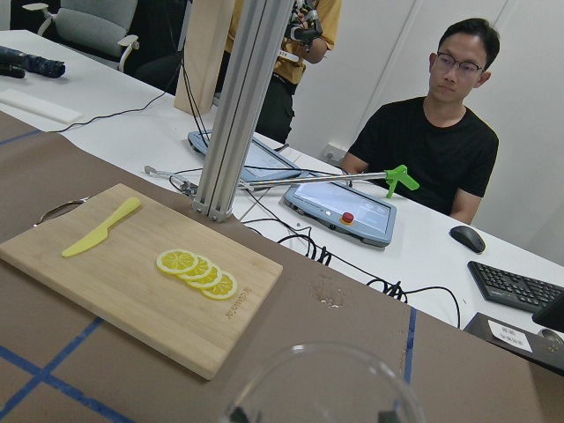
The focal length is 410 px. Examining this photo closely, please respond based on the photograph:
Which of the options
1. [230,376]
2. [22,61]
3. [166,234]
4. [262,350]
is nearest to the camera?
[230,376]

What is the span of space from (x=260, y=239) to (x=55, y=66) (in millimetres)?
983

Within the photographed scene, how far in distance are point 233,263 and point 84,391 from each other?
27.1cm

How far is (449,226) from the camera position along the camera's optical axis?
1.275 m

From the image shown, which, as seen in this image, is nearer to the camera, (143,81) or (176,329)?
(176,329)

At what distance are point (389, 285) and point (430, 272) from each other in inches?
10.21

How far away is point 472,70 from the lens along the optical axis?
4.145ft

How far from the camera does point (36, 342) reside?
0.457 metres

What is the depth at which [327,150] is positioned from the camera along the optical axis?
8.714 feet

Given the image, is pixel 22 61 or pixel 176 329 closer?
pixel 176 329

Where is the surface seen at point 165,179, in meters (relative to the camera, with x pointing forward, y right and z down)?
(1.000, -0.289, -0.076)

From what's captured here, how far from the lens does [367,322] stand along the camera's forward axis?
650mm

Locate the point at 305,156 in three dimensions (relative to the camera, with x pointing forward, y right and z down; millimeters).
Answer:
(1368, 75, -181)

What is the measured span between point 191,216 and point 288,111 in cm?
95.8

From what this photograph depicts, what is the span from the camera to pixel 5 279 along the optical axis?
51.1 cm

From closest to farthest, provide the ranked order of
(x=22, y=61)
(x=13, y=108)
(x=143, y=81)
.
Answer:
(x=13, y=108), (x=22, y=61), (x=143, y=81)

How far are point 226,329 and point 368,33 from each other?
2175 millimetres

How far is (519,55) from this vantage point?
2.143 metres

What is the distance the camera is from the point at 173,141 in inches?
46.43

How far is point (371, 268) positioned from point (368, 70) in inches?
68.23

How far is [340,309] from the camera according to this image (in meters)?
0.656

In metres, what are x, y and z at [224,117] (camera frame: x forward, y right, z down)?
(0.646, -0.093, -0.147)

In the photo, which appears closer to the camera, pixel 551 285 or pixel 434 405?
pixel 434 405
